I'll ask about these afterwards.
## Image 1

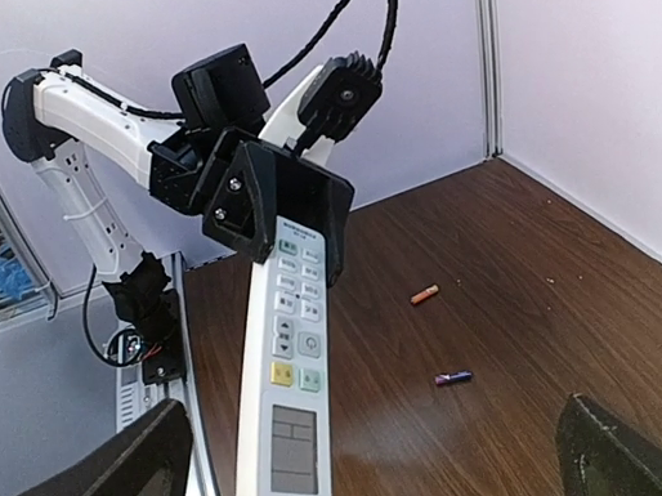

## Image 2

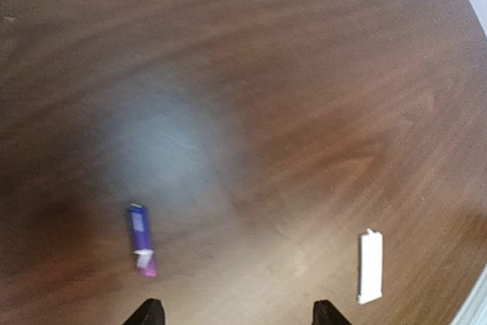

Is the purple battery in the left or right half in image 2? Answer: left
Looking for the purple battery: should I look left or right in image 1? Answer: right
